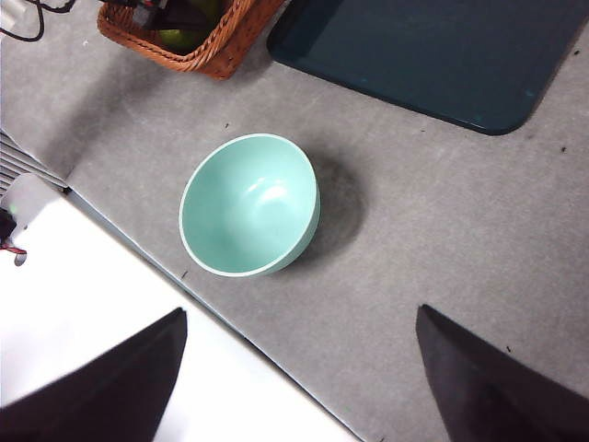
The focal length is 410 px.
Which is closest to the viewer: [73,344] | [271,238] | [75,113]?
[271,238]

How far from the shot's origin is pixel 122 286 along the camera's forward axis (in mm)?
412

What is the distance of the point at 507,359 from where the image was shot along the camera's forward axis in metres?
0.089

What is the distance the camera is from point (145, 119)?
1.574 ft

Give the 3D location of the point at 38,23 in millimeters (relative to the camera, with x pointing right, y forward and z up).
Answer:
(-407, 640, 304)

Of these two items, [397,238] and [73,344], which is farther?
[73,344]

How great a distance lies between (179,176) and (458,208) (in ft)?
0.906

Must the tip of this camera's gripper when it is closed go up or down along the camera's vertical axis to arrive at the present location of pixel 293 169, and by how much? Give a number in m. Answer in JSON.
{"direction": "up", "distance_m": 0.073}

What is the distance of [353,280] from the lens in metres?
0.330

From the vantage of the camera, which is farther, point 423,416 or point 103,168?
point 103,168

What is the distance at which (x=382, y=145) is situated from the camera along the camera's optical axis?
14.15 inches

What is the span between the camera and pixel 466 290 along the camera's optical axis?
0.976ft

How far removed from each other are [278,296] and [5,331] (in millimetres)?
324

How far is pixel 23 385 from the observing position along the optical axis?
418 millimetres

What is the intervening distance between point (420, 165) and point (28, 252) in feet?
1.447

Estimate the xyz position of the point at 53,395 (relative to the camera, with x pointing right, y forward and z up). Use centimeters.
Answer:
(-4.6, 7.7, -3.2)

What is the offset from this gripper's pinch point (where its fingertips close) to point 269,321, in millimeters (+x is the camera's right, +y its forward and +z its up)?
(-28, 222, -55)

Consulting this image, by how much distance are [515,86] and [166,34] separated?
1.136 feet

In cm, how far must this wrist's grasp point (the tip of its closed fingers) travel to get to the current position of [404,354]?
20.2

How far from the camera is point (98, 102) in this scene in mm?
521

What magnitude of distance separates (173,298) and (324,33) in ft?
0.981

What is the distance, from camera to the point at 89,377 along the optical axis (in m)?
0.083

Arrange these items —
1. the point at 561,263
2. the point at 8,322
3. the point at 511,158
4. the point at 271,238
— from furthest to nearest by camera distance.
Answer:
the point at 8,322 → the point at 271,238 → the point at 511,158 → the point at 561,263

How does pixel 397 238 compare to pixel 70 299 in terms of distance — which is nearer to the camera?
pixel 397 238

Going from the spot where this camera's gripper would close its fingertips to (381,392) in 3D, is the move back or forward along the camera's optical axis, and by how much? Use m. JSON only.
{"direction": "forward", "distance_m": 0.173}

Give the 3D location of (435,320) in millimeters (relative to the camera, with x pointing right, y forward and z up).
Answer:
(35, 109, -27)

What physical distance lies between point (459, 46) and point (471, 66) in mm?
24
